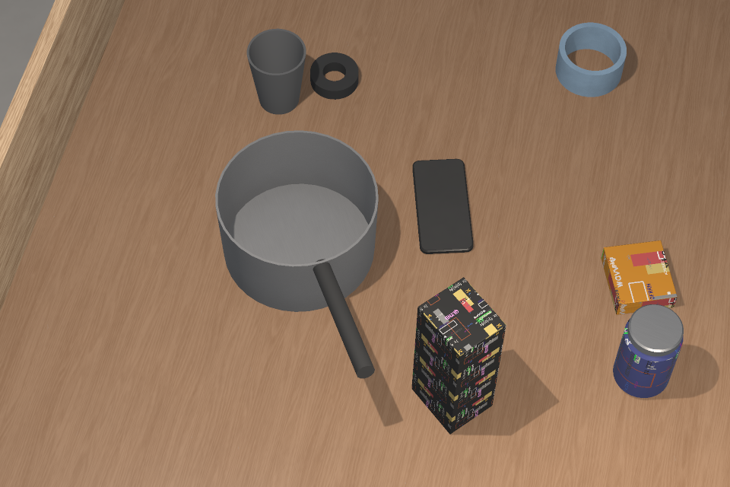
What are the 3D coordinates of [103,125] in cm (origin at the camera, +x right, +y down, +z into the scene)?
(-35.3, -15.8, 217.5)

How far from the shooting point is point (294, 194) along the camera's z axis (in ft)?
6.939

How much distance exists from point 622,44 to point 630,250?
1.042 ft

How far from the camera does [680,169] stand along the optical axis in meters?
2.147

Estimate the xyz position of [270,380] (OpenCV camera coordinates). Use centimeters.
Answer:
(-11.6, 16.7, 197.6)

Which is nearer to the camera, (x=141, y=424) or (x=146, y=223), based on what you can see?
(x=141, y=424)

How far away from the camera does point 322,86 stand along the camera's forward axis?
7.186 ft

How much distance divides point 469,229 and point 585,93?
276mm

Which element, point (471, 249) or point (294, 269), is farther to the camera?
point (471, 249)

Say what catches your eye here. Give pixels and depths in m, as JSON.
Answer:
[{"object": "box", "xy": [457, 354], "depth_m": 1.773}, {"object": "jar", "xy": [648, 351], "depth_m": 1.869}]

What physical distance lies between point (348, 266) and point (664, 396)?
0.416 m

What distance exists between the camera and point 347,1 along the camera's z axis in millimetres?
2295

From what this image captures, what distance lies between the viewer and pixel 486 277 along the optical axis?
205.6 cm

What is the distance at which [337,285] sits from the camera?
1.909 meters

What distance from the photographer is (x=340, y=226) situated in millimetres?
2089

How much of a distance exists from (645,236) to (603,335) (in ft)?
0.526

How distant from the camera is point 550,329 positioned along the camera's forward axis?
6.615ft

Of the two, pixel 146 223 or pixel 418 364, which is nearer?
pixel 418 364
